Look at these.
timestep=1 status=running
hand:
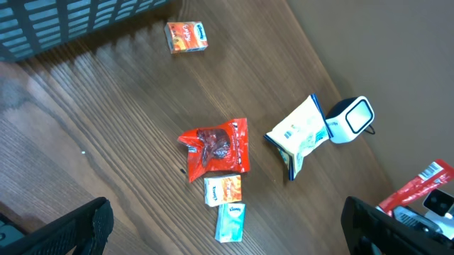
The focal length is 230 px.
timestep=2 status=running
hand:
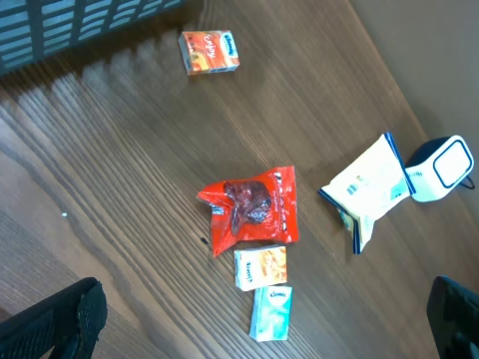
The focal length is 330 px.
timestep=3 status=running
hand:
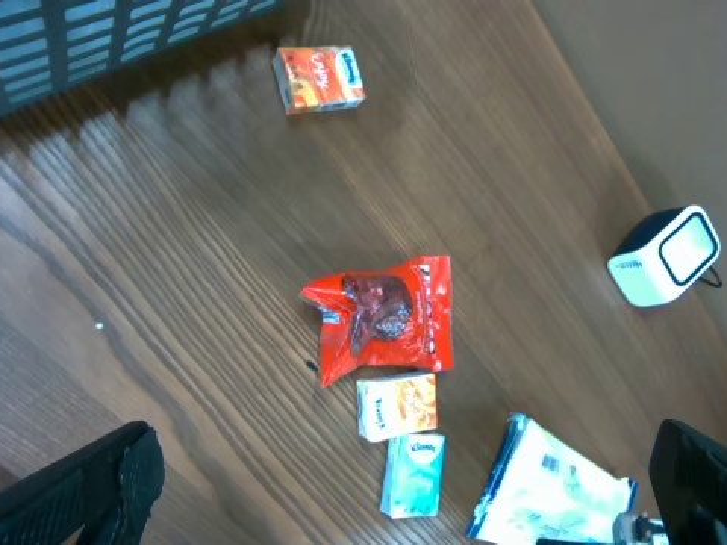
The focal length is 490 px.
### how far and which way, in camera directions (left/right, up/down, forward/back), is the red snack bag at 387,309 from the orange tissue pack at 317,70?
6.2 cm right / 21.2 cm down / 1.0 cm back

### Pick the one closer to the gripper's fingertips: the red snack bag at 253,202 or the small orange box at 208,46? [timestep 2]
the red snack bag

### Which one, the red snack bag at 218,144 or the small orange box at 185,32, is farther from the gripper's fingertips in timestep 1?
the small orange box

